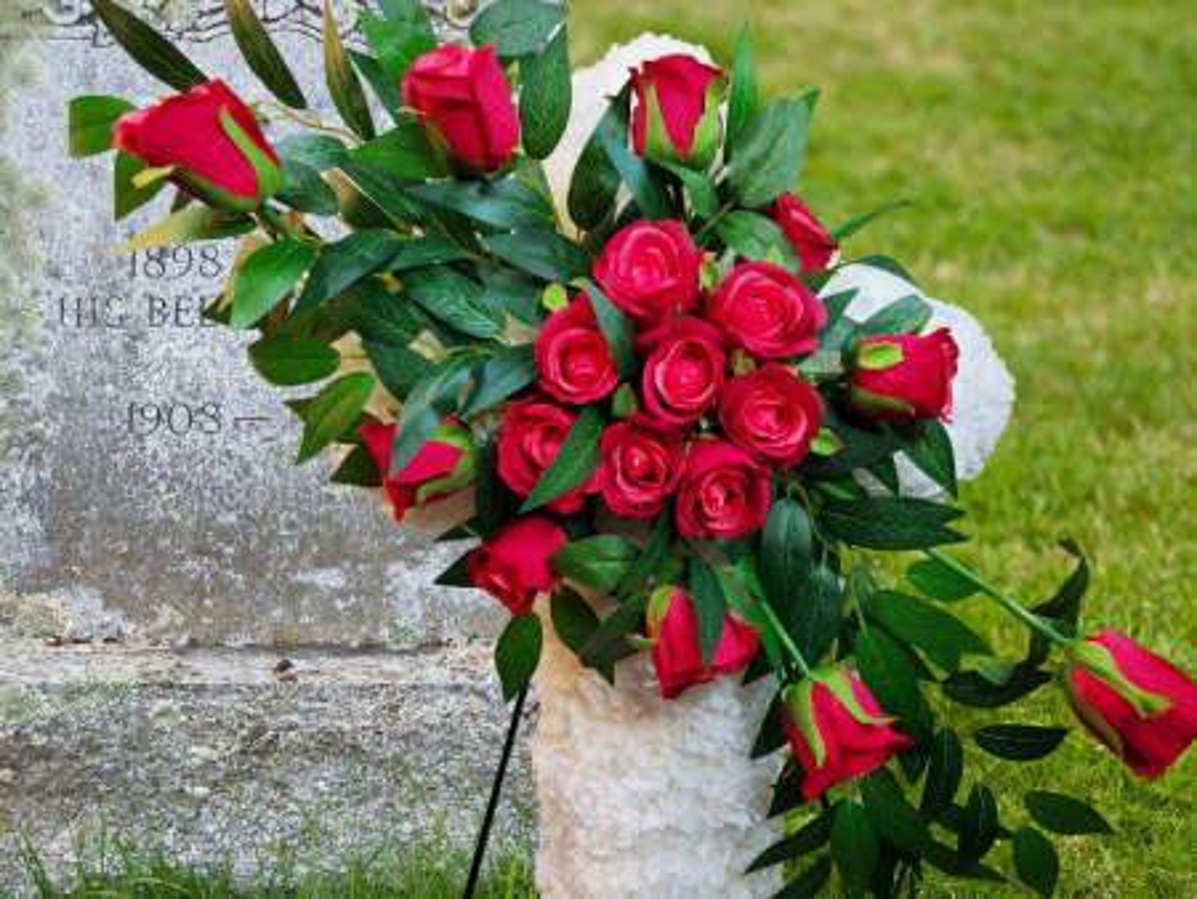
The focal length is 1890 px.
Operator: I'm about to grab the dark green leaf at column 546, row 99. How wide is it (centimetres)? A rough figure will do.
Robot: About 3 centimetres, judging by the image.
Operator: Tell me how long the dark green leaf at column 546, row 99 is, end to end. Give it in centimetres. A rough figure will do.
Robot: close to 7 centimetres
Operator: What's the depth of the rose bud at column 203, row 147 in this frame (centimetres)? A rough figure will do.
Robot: I'd say 87 centimetres.
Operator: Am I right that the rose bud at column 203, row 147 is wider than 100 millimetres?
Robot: No.
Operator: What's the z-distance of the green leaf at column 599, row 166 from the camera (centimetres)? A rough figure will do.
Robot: Looks like 96 centimetres.
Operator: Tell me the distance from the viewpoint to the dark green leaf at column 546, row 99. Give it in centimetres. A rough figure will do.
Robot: Roughly 96 centimetres from the viewpoint.
